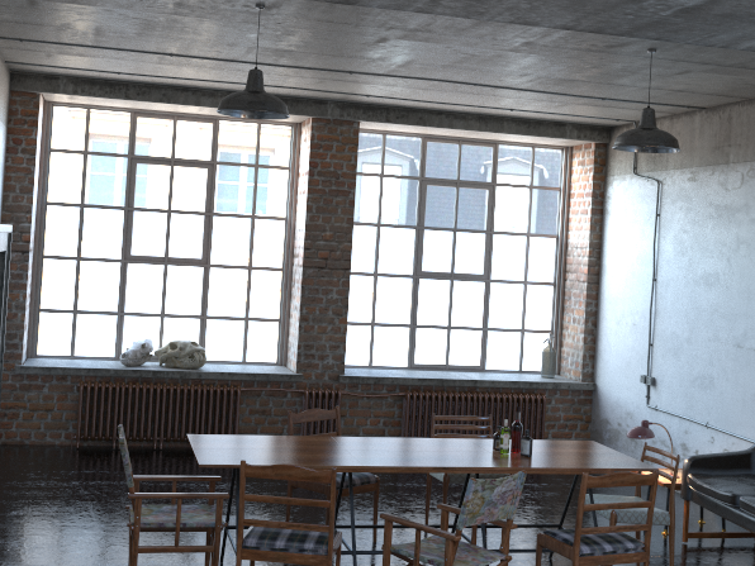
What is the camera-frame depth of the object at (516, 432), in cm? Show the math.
Opposite edges: (517, 414), (515, 454)
True span across the line of sight ~ 28.1 cm
Span in pixels = sqrt((517 - 515)**2 + (454 - 414)**2) = 40 px
Focal length ~ 1120 px
Distance from the camera = focal length * true span / span in pixels = 1120 * 28.1 / 40 = 786.8 cm
